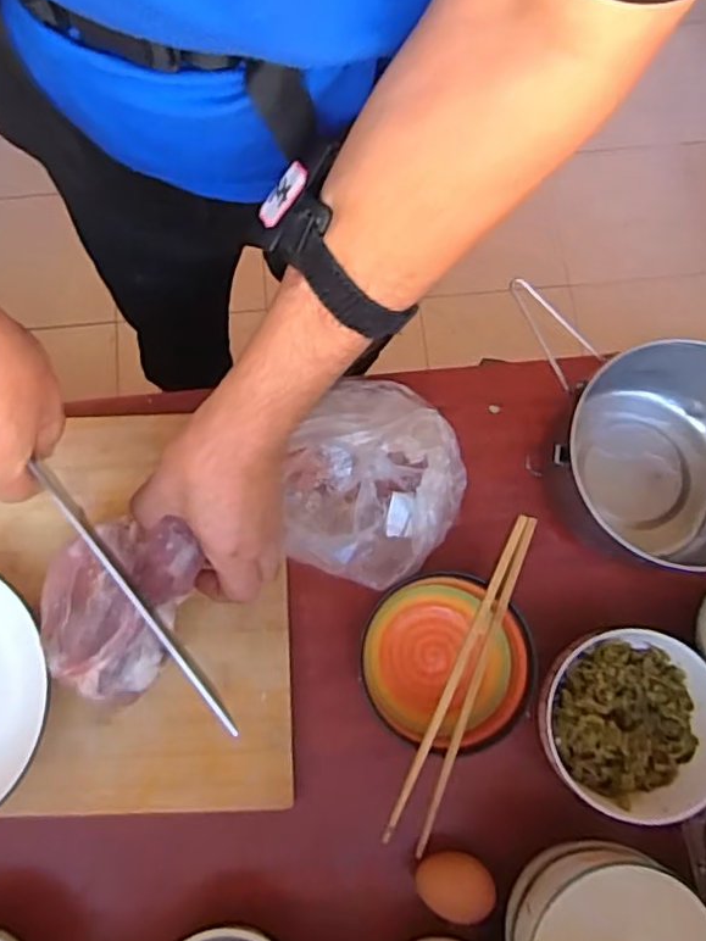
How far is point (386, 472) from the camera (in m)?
0.484
